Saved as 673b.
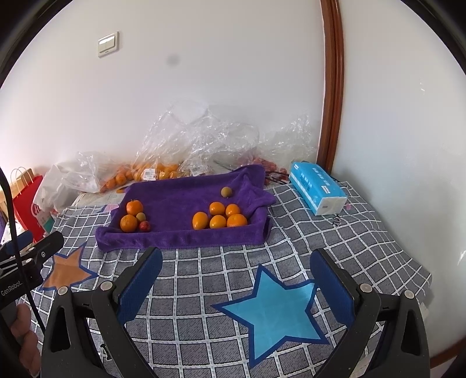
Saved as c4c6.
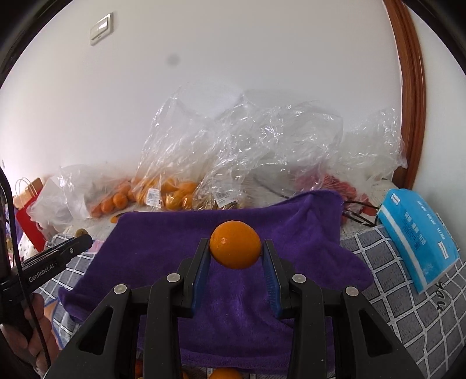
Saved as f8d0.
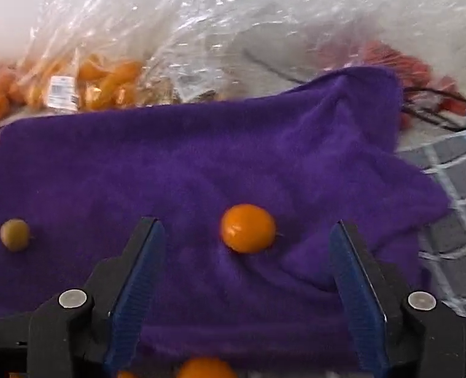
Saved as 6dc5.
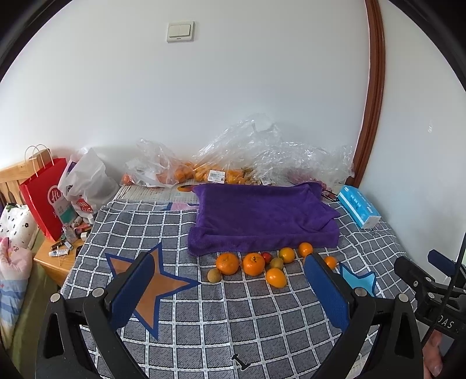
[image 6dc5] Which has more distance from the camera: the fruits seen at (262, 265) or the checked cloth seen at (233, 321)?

the fruits

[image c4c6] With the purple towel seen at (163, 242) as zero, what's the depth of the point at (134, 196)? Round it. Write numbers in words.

twelve centimetres

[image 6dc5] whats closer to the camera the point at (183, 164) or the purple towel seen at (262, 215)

the purple towel seen at (262, 215)

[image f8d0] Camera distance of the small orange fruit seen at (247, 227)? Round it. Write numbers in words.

twenty-three centimetres

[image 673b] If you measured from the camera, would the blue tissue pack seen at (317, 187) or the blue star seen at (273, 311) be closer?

the blue star

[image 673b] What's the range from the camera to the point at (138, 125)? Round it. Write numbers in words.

fifty-two centimetres

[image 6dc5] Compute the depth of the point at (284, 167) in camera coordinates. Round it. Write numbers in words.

fifty-four centimetres

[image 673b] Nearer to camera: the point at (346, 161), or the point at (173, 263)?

the point at (173, 263)

